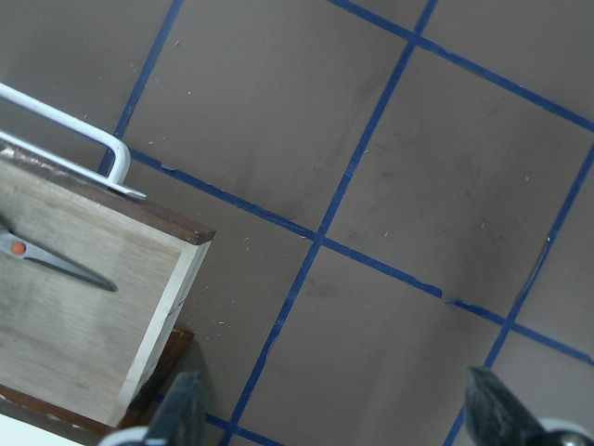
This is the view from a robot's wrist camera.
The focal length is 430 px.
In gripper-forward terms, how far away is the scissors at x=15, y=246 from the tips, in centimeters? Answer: 17.9 centimeters
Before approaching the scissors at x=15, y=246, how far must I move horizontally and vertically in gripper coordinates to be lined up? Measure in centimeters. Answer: Left 23.8 centimeters, up 2.1 centimeters
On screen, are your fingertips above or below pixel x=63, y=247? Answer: Below
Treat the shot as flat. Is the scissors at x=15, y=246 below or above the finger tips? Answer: Above
